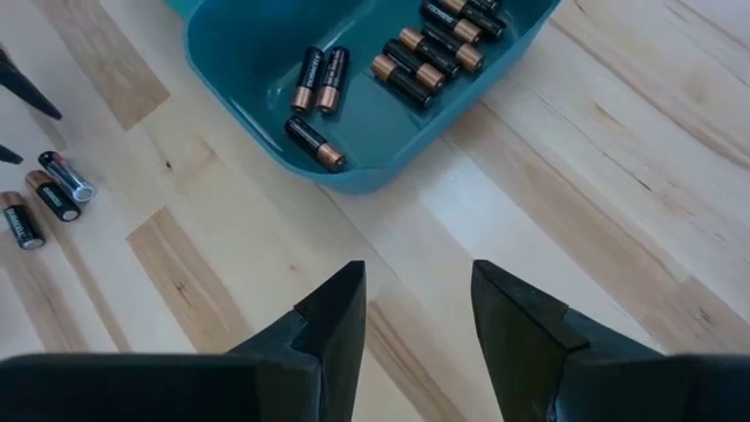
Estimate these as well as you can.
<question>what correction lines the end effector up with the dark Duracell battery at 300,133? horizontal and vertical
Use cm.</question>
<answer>Left by 6.5 cm and up by 1.7 cm.</answer>
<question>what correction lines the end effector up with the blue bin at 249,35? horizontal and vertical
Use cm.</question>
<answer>Left by 9.5 cm and up by 7.9 cm.</answer>
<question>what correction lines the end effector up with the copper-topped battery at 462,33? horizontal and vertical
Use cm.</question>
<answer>Right by 4.5 cm and up by 8.1 cm.</answer>
